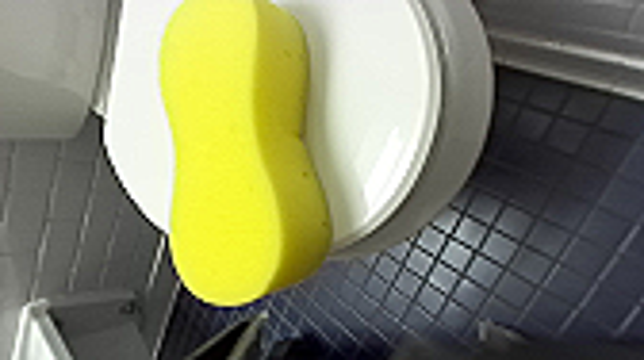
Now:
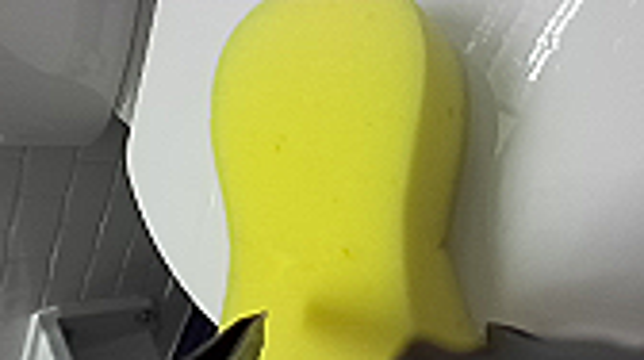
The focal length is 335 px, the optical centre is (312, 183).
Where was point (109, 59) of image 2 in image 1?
[84, 62]
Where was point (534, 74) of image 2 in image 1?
[333, 31]
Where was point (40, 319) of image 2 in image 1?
[30, 310]
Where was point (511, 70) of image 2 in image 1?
[324, 31]
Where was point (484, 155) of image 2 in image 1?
[316, 81]
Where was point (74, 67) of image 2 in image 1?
[56, 69]
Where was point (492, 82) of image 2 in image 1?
[316, 39]
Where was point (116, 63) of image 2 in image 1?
[91, 66]
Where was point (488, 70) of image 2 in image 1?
[314, 32]
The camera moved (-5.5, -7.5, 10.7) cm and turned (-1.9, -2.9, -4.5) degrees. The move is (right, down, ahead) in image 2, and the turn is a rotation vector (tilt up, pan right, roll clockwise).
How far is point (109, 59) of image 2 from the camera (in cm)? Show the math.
Same point in image 1: (84, 62)
Lens distortion: small
With the camera's turn undone = (84, 62) rotated by (1.9, 2.9, 4.5) degrees = (115, 37)
Disparity in y = 37 - 59 = -22 px
Pixels from centre = 37 - 183 = -146 px
Depth = (focal length × move down - pixels from centre × move ahead) / disparity = (335 × (-7.5) - (-146) × 10.7) / (-22) = (-2512.5 - (-1562.2)) / (-22) = -950.3 / (-22) = 43.2 cm
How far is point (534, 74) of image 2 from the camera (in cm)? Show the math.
Same point in image 1: (333, 31)
Lens distortion: small
With the camera's turn undone = (333, 31) rotated by (1.9, 2.9, 4.5) degrees = (363, 19)
Disparity in x = 363 - 534 = -171 px
Pixels from centre = 363 - 312 = 51 px
Depth = (focal length × move right - pixels from centre × move ahead) / disparity = (335 × (-5.5) - 51 × 10.7) / (-171) = (-1842.5 - 545.7) / (-171) = -2388.2 / (-171) = 14.0 cm
